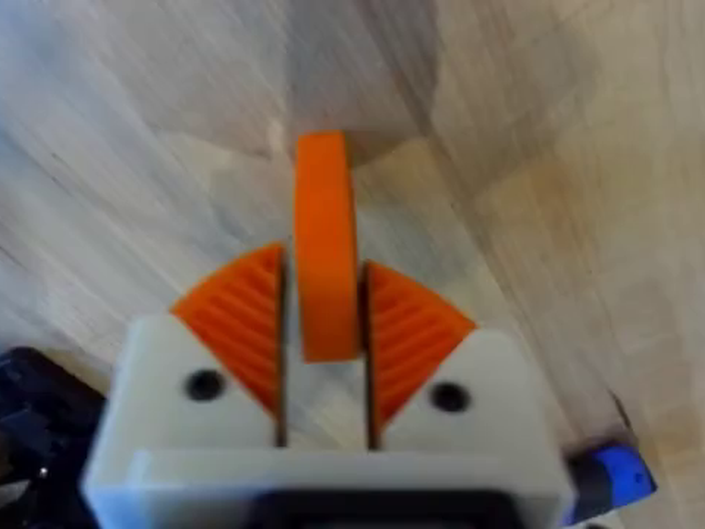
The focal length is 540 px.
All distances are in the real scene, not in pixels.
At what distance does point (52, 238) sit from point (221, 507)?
0.189 meters

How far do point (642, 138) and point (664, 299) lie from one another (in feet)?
0.358

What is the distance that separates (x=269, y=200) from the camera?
0.243 m

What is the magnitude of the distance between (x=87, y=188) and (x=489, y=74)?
0.580ft

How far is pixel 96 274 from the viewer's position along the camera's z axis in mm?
263

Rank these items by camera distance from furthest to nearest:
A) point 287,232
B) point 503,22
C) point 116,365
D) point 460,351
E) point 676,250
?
point 116,365, point 676,250, point 287,232, point 503,22, point 460,351

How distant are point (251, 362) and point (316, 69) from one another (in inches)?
4.60

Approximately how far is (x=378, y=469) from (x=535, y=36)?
0.169 m

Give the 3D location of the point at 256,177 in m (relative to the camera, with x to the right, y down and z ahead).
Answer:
(-0.043, -0.039, 0.234)

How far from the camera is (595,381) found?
0.350 metres

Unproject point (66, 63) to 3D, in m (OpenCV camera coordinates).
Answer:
(-0.108, -0.076, 0.195)

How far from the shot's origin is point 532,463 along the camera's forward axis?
0.121 metres

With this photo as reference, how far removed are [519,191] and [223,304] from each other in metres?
0.150

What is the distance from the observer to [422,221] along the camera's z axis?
0.257m

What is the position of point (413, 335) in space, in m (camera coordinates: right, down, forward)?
(0.018, 0.022, 0.164)

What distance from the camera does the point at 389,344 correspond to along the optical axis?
16.2 centimetres

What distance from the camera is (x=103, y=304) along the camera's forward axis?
0.277 metres

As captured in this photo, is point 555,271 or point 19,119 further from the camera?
point 555,271

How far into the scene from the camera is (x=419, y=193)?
246 mm

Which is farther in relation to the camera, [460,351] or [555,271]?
[555,271]

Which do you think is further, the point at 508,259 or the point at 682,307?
the point at 682,307

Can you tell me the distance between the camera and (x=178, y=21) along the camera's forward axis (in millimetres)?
189

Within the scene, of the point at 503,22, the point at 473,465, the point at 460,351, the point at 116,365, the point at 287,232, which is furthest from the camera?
the point at 116,365
